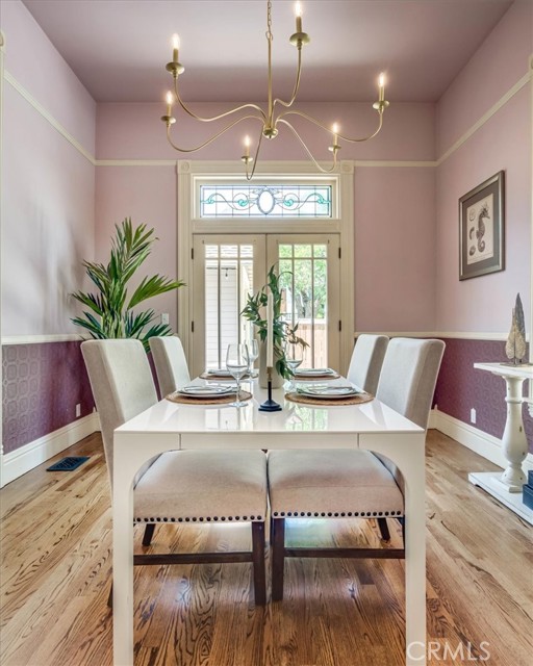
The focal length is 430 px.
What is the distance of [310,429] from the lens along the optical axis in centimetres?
113

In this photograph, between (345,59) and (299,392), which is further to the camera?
(345,59)

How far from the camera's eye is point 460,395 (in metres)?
3.62

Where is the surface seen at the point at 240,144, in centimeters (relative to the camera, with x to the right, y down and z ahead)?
(-24, -178, 408)

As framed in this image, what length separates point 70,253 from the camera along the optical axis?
3.58 metres

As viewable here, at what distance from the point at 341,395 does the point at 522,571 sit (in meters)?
1.00

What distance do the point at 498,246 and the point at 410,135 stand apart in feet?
5.57

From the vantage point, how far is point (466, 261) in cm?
353

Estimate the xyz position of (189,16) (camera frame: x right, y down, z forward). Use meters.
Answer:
(-0.52, -2.16, 2.95)

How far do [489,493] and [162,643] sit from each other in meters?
1.94

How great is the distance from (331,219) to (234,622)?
347 centimetres

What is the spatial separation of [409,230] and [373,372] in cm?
248

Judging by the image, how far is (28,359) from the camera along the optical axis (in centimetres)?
289

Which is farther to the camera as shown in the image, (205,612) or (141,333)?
(141,333)

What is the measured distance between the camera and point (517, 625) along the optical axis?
1.36 meters

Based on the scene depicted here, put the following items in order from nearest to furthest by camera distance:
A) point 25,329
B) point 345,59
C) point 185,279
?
1. point 25,329
2. point 345,59
3. point 185,279

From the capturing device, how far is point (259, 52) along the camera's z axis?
3.33m

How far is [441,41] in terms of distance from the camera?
3.23 m

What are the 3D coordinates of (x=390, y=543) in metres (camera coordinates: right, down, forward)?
(0.54, 0.91, 1.88)

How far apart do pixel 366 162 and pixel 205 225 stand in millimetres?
1640

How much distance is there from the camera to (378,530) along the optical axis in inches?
78.6

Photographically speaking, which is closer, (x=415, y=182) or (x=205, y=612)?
(x=205, y=612)

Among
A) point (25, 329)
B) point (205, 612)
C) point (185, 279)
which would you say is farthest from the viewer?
point (185, 279)
